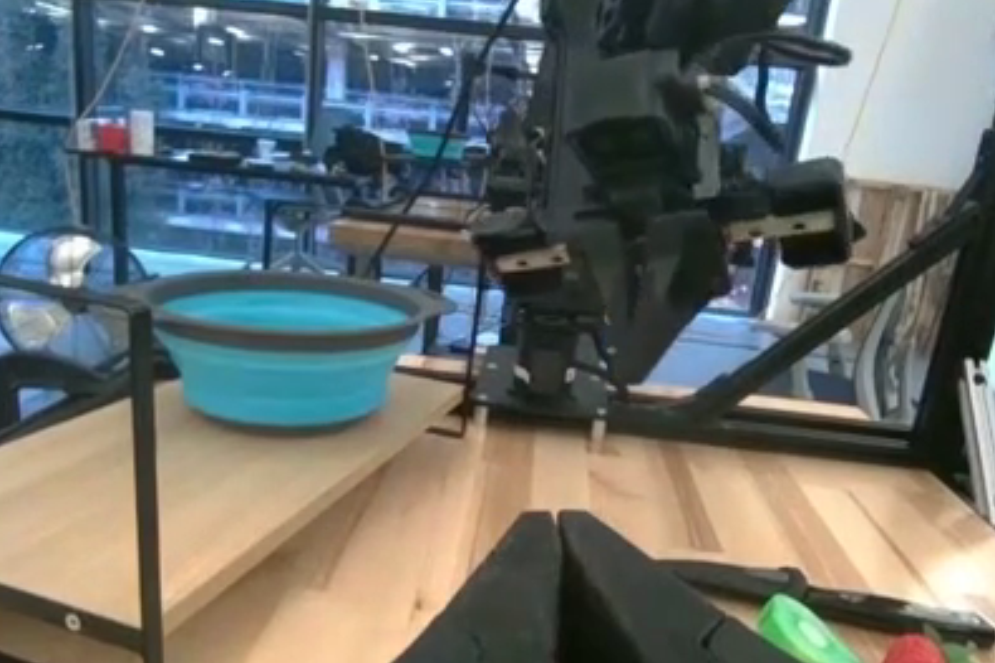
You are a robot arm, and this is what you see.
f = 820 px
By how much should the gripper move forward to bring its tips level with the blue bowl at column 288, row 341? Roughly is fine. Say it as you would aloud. thirty-nine centimetres
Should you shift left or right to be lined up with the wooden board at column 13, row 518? left
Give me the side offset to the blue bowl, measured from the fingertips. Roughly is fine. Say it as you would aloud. left: fourteen centimetres
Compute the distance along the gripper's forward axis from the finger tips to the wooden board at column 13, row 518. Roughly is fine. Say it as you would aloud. twenty-seven centimetres
